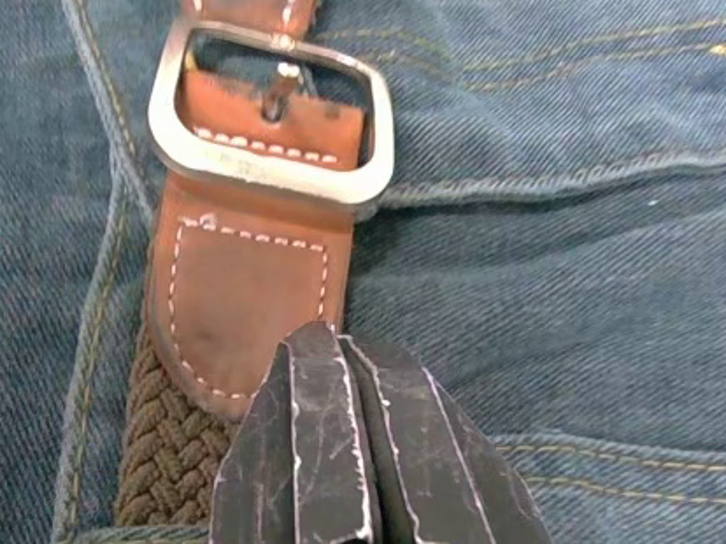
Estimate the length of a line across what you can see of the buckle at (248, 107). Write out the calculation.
Real size ≈ 4.1 cm
Endpoints: (153, 87), (393, 139)
Size in the image = √((393 − 153)² + (139 − 87)²) = 246 px
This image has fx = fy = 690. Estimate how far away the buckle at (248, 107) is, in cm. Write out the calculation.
Depth = focal length × real size ÷ size in the image = 690 × 4.1 ÷ 246 = 11.5 cm
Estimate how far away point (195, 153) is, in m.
0.11
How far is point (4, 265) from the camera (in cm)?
11.2
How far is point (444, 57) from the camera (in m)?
0.14
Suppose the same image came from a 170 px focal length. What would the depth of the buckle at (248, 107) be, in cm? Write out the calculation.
Depth = focal length × real size ÷ size in the image = 170 × 4.1 ÷ 246 = 2.8 cm
